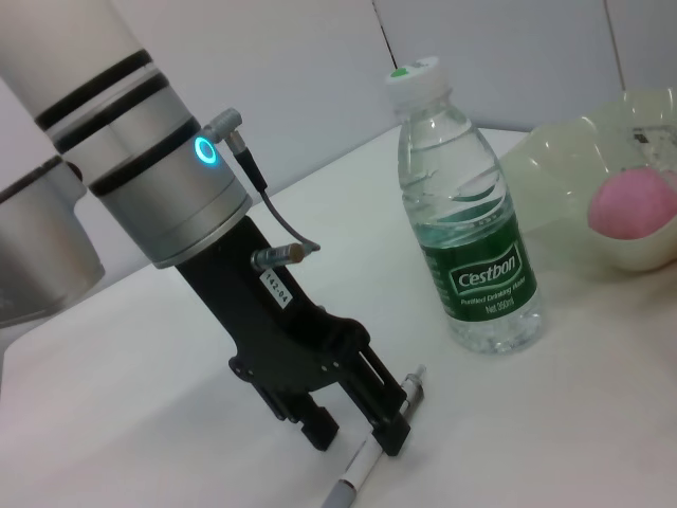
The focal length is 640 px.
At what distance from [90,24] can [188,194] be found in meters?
0.076

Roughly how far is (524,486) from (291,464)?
140 mm

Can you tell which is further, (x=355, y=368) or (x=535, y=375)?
(x=535, y=375)

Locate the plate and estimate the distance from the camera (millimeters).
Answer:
(593, 169), 517 millimeters

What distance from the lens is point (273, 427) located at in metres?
0.417

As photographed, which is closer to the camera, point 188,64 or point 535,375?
point 535,375

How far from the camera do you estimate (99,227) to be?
2.544 ft

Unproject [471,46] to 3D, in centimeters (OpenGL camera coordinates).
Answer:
(13.7, 22.9, -70.4)

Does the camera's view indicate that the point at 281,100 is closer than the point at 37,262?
No

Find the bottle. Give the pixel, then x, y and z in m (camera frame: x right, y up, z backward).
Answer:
(464,212), at (0.065, 0.024, -0.348)

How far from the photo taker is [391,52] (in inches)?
34.12

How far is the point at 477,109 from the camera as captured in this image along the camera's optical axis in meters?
0.759

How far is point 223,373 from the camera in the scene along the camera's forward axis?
0.503 m

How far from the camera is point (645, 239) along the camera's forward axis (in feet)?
1.170

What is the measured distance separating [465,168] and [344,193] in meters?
0.426

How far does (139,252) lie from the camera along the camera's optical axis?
2.642 feet

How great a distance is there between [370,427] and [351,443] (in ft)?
0.049

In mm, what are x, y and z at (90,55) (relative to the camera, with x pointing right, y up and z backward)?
(-100, 78, -253)

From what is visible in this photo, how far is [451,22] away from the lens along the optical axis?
0.715 m
